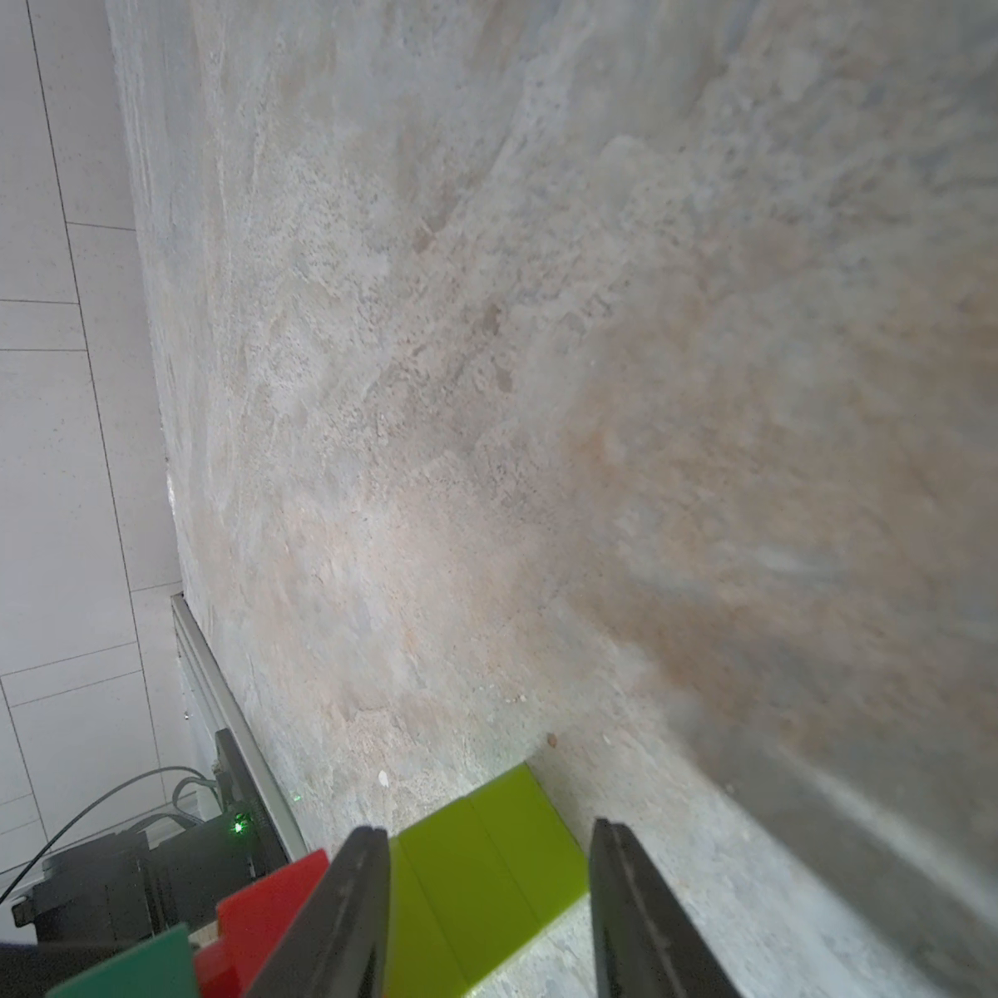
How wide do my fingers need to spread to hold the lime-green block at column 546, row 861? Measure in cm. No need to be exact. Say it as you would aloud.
two centimetres
